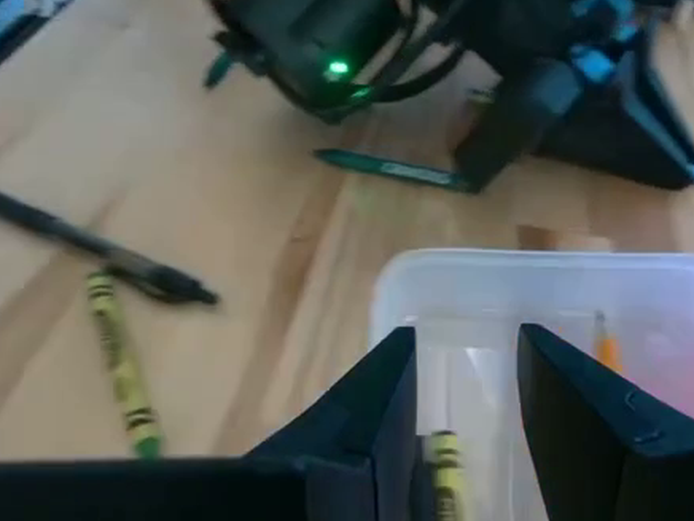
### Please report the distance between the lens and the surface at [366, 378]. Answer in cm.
It's about 8.0cm away.

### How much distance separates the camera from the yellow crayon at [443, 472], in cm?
Roughly 16.9cm from the viewpoint.

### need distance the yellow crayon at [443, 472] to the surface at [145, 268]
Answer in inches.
About 5.7in, straight-line.

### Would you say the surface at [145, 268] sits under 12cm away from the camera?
No

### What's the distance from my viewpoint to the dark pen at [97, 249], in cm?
Estimated at 23.8cm.

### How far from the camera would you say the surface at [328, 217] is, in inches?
Close to 9.7in.

